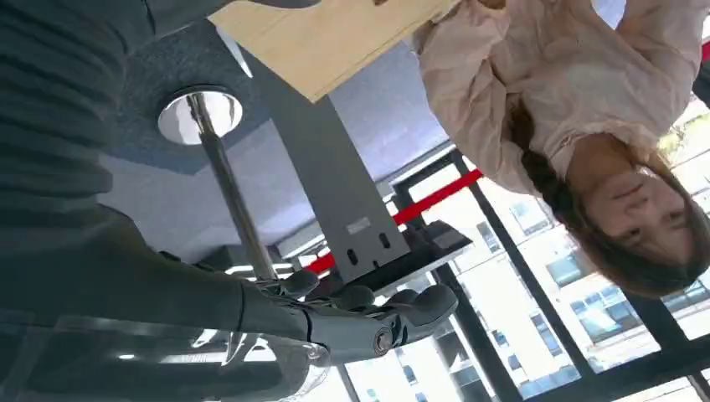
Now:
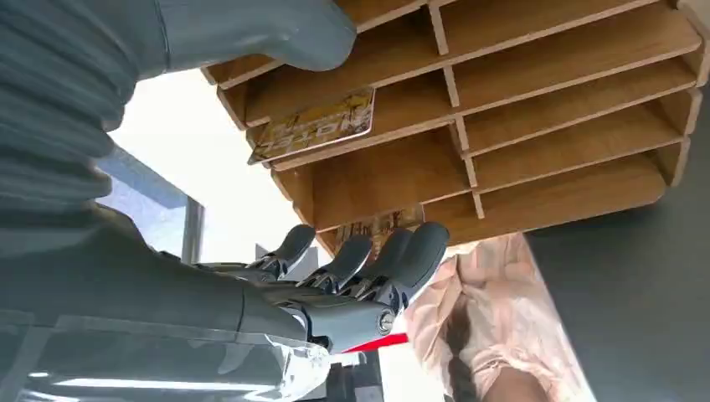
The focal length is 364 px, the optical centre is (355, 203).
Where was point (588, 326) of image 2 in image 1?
out of view
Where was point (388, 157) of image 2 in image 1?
out of view
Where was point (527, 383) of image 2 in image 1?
[604, 142]
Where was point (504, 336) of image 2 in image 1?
[566, 109]
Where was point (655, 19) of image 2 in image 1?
out of view
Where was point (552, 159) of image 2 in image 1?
out of view
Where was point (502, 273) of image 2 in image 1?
[543, 56]
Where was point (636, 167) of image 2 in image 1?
out of view
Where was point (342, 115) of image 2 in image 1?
out of view
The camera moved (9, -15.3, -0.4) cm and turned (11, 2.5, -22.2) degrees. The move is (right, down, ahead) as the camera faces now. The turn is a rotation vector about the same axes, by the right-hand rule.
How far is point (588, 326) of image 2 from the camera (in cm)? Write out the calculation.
Same point in image 1: out of view, so can't triangulate
Depth ≈ 17.6 cm
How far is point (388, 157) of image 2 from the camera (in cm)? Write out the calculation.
Same point in image 1: out of view, so can't triangulate
Depth ≈ 24.4 cm
